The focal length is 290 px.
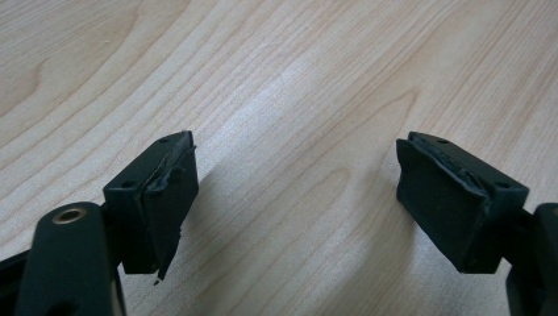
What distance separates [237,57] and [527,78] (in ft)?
0.422

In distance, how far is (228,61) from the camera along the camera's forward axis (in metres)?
0.128

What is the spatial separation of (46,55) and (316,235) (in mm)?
142

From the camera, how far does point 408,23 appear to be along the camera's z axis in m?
0.139

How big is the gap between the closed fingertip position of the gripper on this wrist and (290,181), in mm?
14

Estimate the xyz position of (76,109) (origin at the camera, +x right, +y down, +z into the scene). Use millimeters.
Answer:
(-83, -20, 116)

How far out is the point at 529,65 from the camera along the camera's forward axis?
0.128 metres

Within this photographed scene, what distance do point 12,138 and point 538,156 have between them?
0.668 feet

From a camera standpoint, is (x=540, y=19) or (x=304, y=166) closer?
(x=304, y=166)

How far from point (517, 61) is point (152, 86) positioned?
164 mm

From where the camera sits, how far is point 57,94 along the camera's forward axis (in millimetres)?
119

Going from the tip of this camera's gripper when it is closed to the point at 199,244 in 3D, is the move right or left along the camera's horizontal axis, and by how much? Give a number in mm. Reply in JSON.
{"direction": "left", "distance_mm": 31}

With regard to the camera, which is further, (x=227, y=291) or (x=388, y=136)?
(x=388, y=136)

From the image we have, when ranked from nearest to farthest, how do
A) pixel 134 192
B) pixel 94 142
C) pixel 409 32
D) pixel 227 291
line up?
pixel 134 192
pixel 227 291
pixel 94 142
pixel 409 32

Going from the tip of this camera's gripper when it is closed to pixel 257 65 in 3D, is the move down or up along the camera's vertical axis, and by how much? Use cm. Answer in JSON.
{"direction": "up", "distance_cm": 3.7}

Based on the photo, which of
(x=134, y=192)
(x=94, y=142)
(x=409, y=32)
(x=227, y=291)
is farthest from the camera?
(x=409, y=32)

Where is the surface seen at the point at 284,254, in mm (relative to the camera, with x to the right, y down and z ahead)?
(2, 31, 93)

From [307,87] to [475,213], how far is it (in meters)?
0.079

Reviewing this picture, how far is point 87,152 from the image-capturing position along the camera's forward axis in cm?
10.8

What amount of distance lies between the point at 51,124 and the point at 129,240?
0.265 feet

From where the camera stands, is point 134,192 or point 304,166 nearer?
point 134,192

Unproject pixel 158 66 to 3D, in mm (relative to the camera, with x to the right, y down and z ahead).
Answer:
(-53, -41, 126)

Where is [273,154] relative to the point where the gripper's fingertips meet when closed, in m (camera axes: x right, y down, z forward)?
(-0.007, 0.003, 0.000)

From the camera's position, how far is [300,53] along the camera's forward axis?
0.130 m

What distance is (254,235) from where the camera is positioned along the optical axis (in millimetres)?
95

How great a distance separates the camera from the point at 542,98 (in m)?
0.120

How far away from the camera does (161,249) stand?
0.069m
